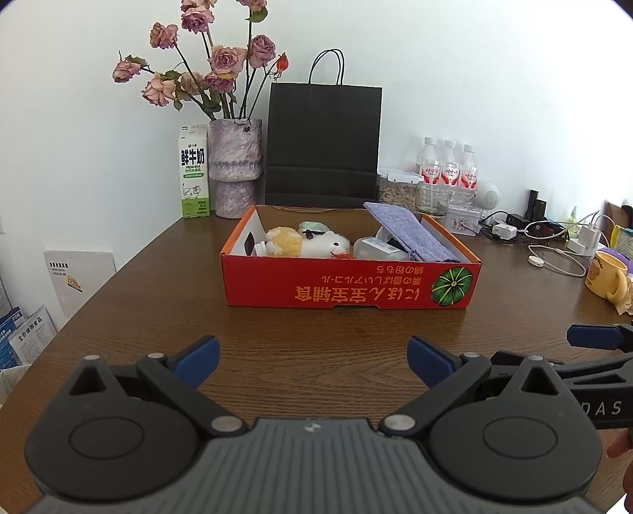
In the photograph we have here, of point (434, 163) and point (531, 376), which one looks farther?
point (434, 163)

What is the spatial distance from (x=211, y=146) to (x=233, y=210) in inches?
6.56

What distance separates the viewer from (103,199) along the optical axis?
0.781m

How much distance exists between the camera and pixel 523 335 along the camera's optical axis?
1.034 feet

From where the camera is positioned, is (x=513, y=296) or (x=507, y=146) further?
(x=507, y=146)

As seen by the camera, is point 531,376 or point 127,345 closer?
point 531,376

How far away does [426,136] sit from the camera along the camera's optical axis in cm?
71.4

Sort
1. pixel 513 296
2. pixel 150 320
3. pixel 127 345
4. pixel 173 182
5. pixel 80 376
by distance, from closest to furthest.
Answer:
pixel 80 376
pixel 127 345
pixel 150 320
pixel 513 296
pixel 173 182

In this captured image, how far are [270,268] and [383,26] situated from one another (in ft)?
2.393

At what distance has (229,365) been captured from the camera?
27.1 centimetres

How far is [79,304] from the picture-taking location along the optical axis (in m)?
0.953

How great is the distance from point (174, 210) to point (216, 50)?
497 mm

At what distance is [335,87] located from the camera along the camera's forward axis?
57.8 cm

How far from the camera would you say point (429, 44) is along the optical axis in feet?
1.966

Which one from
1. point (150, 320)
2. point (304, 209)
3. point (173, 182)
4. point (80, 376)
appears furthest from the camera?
point (173, 182)

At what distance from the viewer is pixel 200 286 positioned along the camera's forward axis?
1.337 feet

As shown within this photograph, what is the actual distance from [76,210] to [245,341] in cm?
95.4

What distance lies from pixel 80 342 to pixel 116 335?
0.054 meters

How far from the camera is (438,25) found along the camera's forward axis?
0.568 m

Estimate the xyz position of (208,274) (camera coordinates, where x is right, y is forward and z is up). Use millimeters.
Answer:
(-164, 441, -14)

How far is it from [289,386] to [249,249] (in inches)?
9.39

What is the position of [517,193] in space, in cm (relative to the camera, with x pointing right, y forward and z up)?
(65.8, 77.1, 23.1)

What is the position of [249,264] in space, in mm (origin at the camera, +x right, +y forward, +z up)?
(-74, 333, 0)
